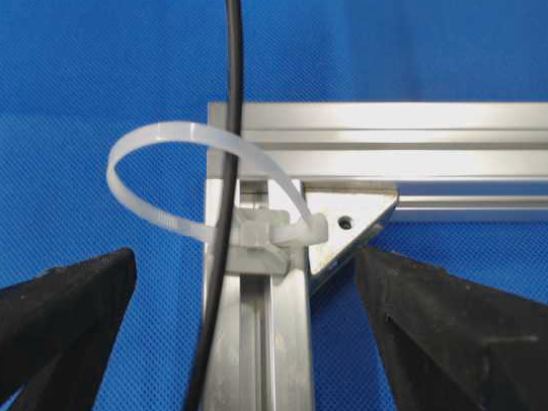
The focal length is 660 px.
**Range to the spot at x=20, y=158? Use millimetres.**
Roughly 225 millimetres from the viewpoint.

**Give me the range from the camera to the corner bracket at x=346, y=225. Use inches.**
Roughly 7.7 inches from the viewpoint.

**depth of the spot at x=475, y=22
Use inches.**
10.5 inches.

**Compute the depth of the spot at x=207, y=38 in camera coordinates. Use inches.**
10.1 inches, roughly.

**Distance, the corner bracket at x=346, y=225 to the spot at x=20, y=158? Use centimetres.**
Around 11.5 centimetres, point to point.

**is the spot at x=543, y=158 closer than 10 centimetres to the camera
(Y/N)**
N.

